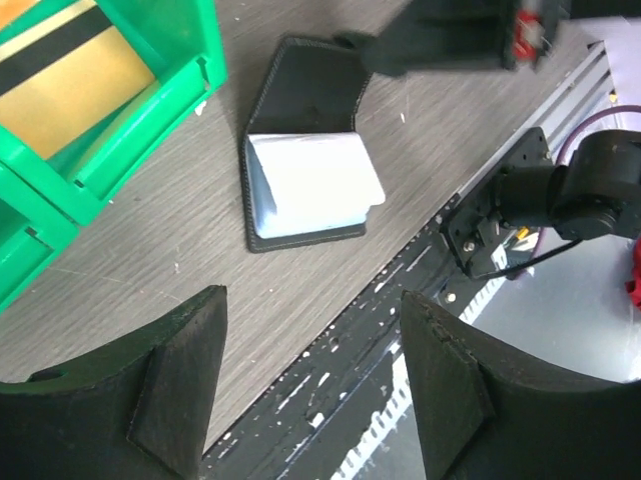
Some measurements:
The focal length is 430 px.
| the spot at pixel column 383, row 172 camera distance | 376 millimeters |
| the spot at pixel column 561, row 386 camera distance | 60 millimeters |
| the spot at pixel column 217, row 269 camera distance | 295 millimeters |
